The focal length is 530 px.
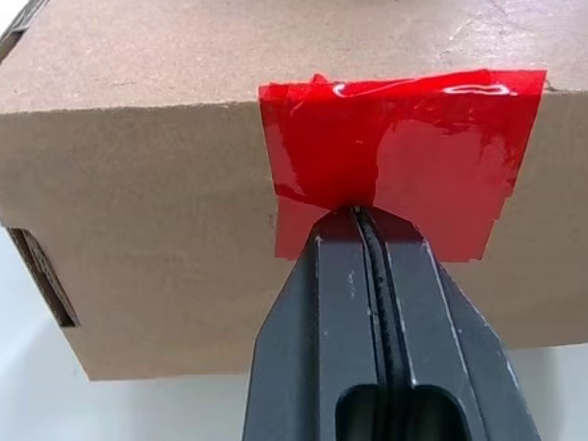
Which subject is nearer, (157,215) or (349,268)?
(349,268)

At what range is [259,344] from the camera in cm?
6.5

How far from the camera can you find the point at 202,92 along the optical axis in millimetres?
86

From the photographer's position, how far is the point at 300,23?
4.20 inches

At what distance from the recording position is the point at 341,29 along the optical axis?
0.104 metres

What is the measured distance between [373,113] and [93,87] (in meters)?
0.047

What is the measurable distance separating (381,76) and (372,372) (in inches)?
2.02

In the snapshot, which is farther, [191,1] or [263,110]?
[191,1]

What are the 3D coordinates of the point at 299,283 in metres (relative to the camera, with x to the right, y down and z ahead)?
(0.001, 0.009, 0.073)

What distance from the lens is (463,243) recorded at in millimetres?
108

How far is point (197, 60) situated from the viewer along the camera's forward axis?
95mm

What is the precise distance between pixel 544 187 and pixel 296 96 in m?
0.052

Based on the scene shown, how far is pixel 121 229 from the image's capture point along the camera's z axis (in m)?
0.100

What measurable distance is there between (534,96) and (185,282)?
0.247 feet

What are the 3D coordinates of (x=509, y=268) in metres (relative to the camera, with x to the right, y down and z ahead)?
(0.048, 0.011, 0.114)

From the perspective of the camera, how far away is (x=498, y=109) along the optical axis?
0.086 meters

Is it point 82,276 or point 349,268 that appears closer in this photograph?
point 349,268

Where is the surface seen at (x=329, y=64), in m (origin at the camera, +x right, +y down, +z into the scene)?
(0.006, -0.028, 0.092)

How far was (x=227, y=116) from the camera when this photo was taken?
8.5 centimetres

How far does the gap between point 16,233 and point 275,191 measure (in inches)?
1.93
